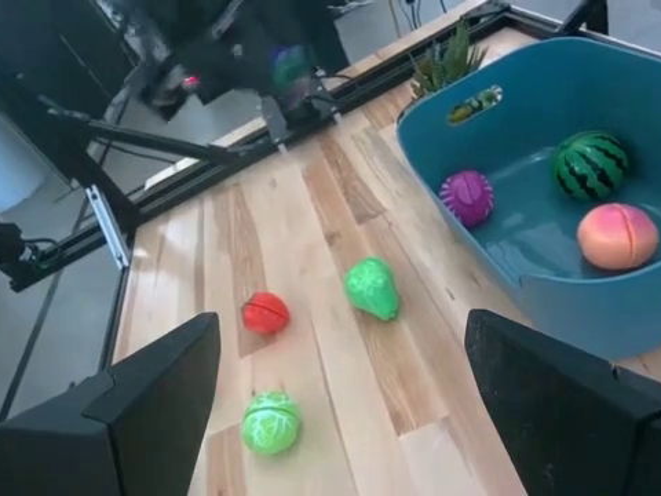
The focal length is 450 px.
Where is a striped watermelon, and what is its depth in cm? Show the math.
Position in the image: (592, 164)
Opposite edges: (575, 135), (605, 195)
Apparent size = √((605 − 575)² + (195 − 135)²) = 67 px
Physical size ≈ 6.0 cm
Distance = focal length × physical size ÷ apparent size = 450 × 6.0 ÷ 67 = 40.3 cm
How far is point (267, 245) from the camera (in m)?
0.595
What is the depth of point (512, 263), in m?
0.406
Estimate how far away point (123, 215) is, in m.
0.783
